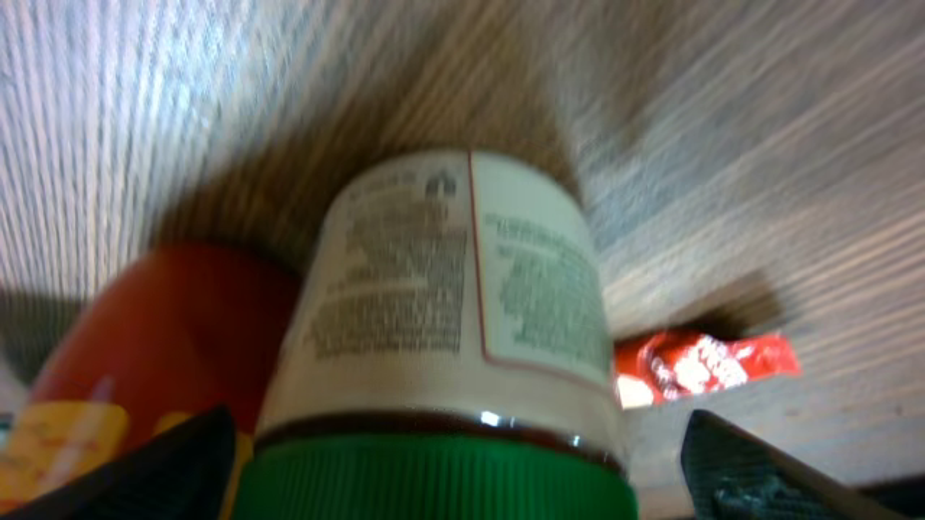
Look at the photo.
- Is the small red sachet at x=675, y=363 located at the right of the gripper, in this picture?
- yes
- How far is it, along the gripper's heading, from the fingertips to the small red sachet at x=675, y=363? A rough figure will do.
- 0.05 m.
